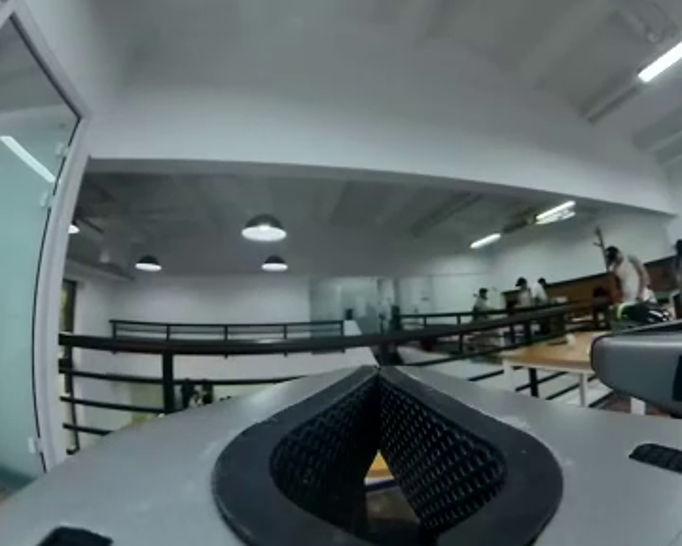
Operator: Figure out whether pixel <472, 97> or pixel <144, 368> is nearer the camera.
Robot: Pixel <472, 97>.
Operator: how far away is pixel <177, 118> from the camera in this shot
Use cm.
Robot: 176 centimetres.
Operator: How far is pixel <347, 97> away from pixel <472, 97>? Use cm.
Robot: 134 centimetres.
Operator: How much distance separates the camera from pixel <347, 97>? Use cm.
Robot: 206 centimetres.
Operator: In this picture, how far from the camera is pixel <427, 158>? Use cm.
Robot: 208 centimetres.
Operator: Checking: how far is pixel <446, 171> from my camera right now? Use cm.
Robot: 209 centimetres.
